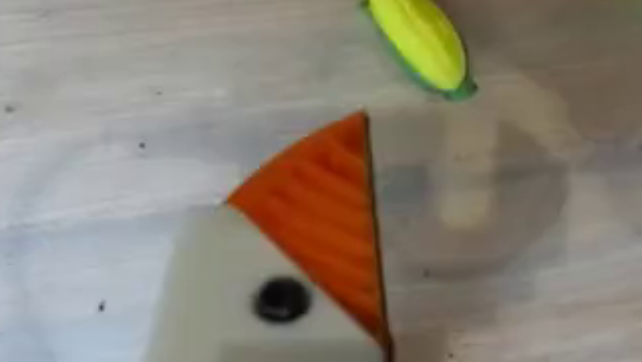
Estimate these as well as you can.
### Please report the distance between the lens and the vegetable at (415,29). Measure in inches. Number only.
15.4

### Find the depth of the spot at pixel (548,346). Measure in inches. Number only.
16.9

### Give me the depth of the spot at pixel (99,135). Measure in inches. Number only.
16.7

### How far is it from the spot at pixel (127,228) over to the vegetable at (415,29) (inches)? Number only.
7.6

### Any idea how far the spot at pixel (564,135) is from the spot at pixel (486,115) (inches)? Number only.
2.0

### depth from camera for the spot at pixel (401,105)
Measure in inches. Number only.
17.1

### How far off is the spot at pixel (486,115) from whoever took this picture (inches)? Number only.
17.2

